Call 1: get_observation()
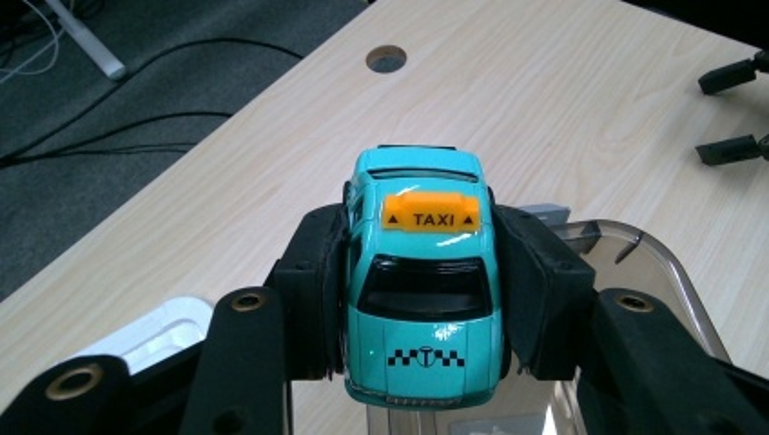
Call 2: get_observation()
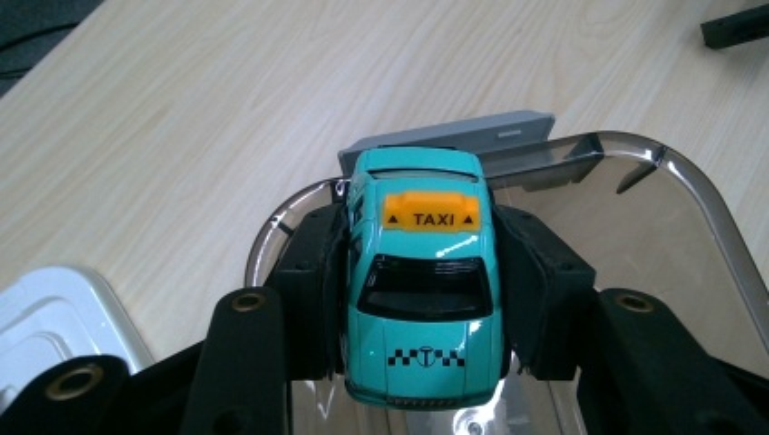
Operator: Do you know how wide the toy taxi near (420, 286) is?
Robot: roughly 3.4 centimetres
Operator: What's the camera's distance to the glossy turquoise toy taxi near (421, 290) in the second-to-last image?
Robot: roughly 8.8 centimetres
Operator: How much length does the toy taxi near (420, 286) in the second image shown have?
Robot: roughly 6.6 centimetres
